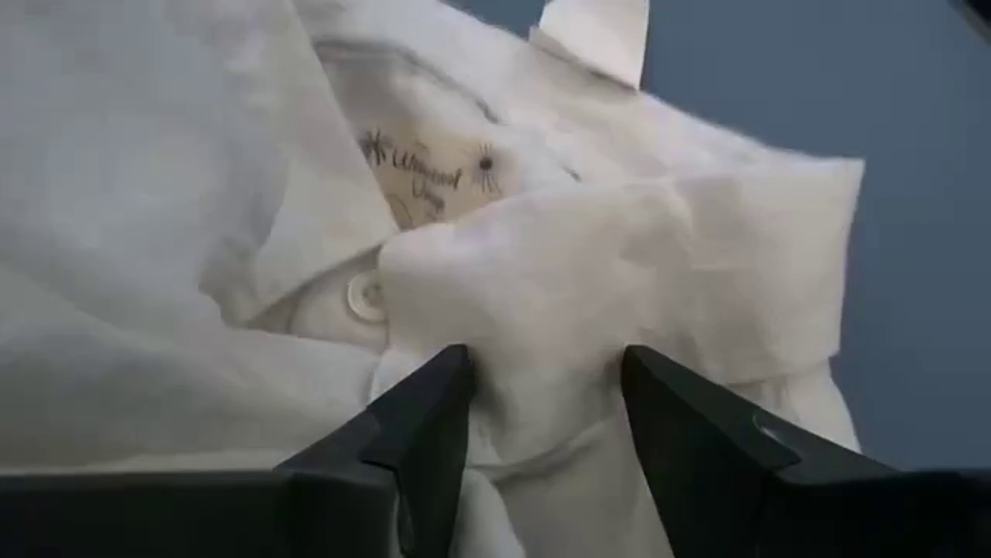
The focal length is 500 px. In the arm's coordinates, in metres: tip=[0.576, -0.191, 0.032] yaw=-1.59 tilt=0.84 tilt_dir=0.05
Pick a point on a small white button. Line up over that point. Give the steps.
Small white button: at (366, 301)
Going straight down, the gripper lands at: (546, 371)
Gap right in the image ~ -0.043 m
Gap up in the image ~ 0.019 m
Image right, in the arm's axes = (cos(yaw), sin(yaw)) = (cos(-1.59), sin(-1.59)) = (-0.019, -1.000)
Image up, in the arm's axes = (-sin(yaw), cos(yaw)) = (1.000, -0.019)
Move = gap right * image right + gap up * image up = -0.043 * (-0.019, -1.000) + 0.019 * (1.000, -0.019) = (0.020, 0.043) m
Target = tip + move = (0.576, -0.191) + (0.020, 0.043) = (0.596, -0.148) m
Length of the move = sqrt(0.020**2 + 0.043**2) = 0.047 m
Lined up before moving (within 0.02 m)? 0.047 >= 0.02, so no
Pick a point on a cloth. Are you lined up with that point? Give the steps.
Cloth: at (329, 186)
Going straight down, the gripper lands at: (546, 371)
Gap right in the image ~ -0.055 m
Gap up in the image ~ 0.049 m
Image right, in the arm's axes = (cos(yaw), sin(yaw)) = (cos(-1.59), sin(-1.59)) = (-0.019, -1.000)
Image up, in the arm's axes = (-sin(yaw), cos(yaw)) = (1.000, -0.019)
Move = gap right * image right + gap up * image up = -0.055 * (-0.019, -1.000) + 0.049 * (1.000, -0.019) = (0.050, 0.054) m
Target = tip + move = (0.576, -0.191) + (0.050, 0.054) = (0.626, -0.137) m
Length of the move = sqrt(0.050**2 + 0.054**2) = 0.074 m
Lined up (within 0.02 m)? 0.074 >= 0.02, so no
